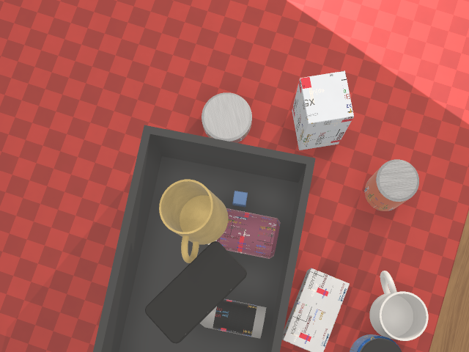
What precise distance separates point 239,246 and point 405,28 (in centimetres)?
48.8

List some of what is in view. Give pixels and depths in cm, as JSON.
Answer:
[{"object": "mug", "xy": [191, 213], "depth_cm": 121.8}, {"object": "jar", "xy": [250, 234], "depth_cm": 120.5}]

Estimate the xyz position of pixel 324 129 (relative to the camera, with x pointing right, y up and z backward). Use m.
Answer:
(0.138, 0.072, -1.168)

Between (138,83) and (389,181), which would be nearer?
(389,181)

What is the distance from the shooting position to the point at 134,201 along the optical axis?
1.116 m

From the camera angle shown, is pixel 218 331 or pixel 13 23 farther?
pixel 13 23

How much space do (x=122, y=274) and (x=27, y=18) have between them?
516 millimetres

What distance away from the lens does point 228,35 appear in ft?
4.386

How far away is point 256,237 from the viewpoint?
1.205 metres

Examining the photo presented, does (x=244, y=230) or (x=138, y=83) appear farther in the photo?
(x=138, y=83)

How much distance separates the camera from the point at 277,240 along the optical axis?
1.270 meters

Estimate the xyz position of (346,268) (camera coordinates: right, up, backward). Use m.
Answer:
(0.186, -0.154, -1.264)

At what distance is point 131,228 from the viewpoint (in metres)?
1.131

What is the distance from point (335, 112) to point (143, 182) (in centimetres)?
30.7

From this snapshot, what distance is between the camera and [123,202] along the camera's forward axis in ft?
4.224

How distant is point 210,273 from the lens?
1.140m

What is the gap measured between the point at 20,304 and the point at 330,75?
630mm

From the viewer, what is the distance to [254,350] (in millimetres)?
1240
